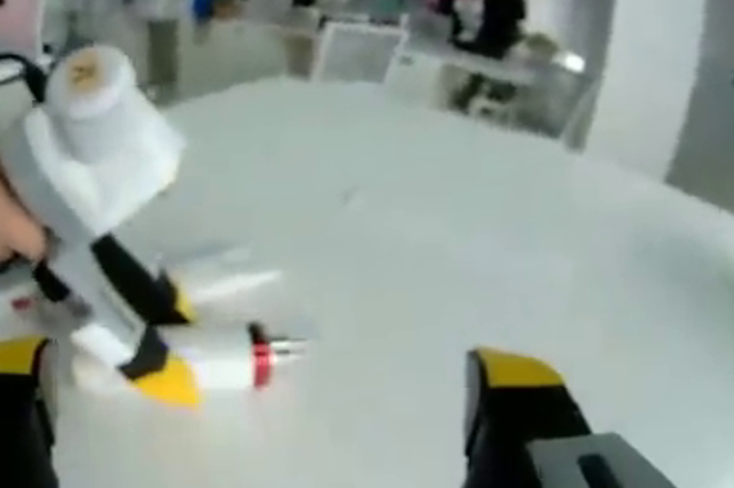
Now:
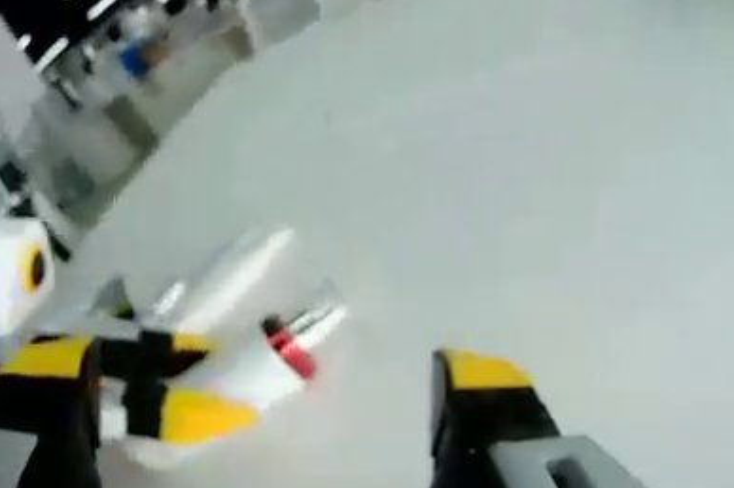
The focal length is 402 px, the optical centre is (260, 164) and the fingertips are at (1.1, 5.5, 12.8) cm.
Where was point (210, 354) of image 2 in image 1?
[191, 325]
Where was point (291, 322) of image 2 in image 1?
[273, 340]
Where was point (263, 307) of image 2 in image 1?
[248, 314]
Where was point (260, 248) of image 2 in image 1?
[247, 273]
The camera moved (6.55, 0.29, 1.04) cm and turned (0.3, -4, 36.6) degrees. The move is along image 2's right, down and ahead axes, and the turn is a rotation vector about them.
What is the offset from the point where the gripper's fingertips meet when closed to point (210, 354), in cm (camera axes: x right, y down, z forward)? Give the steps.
In image 1: (191, 325)
Lens distortion: significant, but it mostly cancels in the depth
Corrected for the turn = (191, 325) rotated by (-0.3, 4, -36.6) degrees = (328, 328)
Parallax in x = 328 - 210 = 118 px
Pixels from centre = 328 - 260 = 68 px
Depth = (focal length * move right - pixels from centre * move ahead) / parallax = (402 * 6.55 - 68 * 1.04) / 118 = (2633.1 - 70.72) / 118 = 2562.38 / 118 = 21.7 cm
Right of the camera: about -2.9 cm
Down from the camera: about 11.2 cm
Offset = (right, down, depth) - fingertips = (-2.9, 11.2, 21.7) - (1.1, 5.5, 12.8) = (-4.0, 5.7, 8.9) cm
If I closed now, would that point be between the fingertips? no
